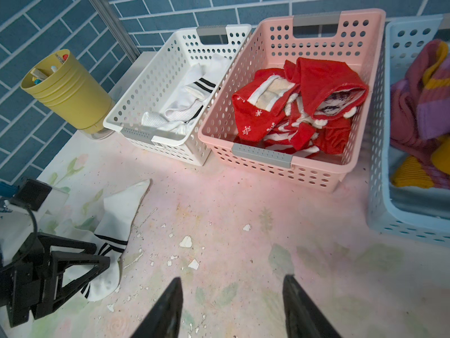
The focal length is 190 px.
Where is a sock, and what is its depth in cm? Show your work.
Pixel: (201, 88)
Opposite edges: (193, 95), (226, 57)
Size in pixels = sqrt((226 - 193)^2 + (95 - 57)^2) = 50 px
Physical size: about 12.0 cm
Depth = focal length * physical size / size in pixels = 190 * 12.0 / 50 = 45.6 cm
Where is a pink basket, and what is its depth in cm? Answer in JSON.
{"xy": [272, 46], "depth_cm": 41.7}
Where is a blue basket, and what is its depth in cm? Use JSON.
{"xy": [420, 217], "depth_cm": 16.8}
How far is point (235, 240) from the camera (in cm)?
28.7
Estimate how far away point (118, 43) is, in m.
0.65
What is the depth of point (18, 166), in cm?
50.3
